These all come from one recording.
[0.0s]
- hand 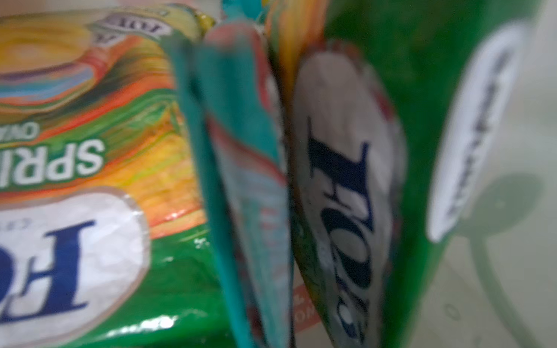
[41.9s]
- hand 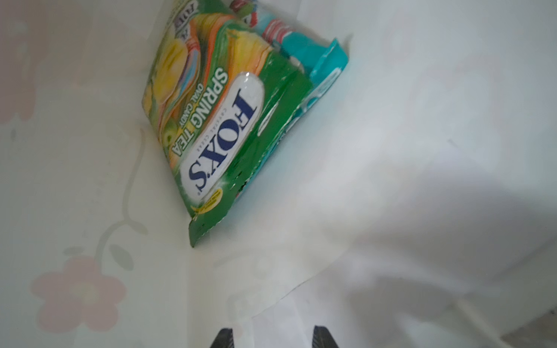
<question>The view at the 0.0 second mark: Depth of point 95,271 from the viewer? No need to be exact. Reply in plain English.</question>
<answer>The distance between the camera and point 95,271 comes out to 6 cm.</answer>
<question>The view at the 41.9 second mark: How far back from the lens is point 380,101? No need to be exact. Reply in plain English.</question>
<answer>The distance from the camera to point 380,101 is 14 cm.</answer>
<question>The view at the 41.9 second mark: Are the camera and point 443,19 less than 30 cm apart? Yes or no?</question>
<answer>yes</answer>
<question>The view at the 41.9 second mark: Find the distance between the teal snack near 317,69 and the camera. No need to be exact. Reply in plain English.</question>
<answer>The range from the camera to the teal snack near 317,69 is 15 cm.</answer>
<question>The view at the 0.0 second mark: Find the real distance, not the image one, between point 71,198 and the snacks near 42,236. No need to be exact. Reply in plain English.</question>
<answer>From point 71,198 to the snacks near 42,236 it is 1 cm.</answer>
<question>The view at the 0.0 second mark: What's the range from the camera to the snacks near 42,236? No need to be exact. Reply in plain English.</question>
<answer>The camera is separated from the snacks near 42,236 by 6 cm.</answer>
